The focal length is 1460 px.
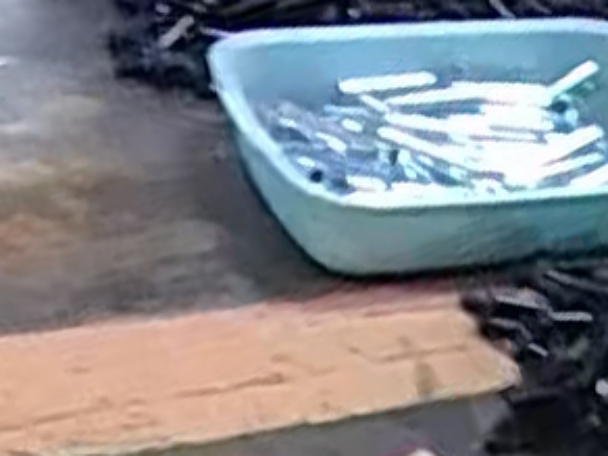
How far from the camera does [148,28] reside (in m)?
1.145

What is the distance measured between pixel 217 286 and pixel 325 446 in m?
0.150

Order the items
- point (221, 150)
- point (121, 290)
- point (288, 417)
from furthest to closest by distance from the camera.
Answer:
point (221, 150) > point (121, 290) > point (288, 417)

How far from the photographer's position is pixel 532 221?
828 mm

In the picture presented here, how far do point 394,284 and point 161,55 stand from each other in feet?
1.111

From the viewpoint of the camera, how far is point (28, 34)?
115.5 cm

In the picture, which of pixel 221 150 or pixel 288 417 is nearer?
pixel 288 417

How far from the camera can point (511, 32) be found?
1.016 meters

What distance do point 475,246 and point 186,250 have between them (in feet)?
0.544

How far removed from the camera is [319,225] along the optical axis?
83.0cm

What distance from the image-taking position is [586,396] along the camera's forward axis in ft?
2.186

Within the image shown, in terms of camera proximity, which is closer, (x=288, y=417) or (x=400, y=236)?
(x=288, y=417)

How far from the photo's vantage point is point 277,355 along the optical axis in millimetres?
761

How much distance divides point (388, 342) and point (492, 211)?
99 mm

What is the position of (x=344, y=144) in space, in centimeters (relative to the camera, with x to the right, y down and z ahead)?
(2.4, -5.0, 87.8)

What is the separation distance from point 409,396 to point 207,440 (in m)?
0.110

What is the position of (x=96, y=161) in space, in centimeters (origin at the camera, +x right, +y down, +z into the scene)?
(-13.2, -4.3, 96.3)

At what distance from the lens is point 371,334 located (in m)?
0.787

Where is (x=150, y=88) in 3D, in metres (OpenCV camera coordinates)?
(-0.109, -0.101, 1.066)

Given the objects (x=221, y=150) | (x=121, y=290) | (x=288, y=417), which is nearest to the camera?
(x=288, y=417)

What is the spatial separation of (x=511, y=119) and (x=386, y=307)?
22.1 cm

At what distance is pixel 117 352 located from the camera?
2.471 feet
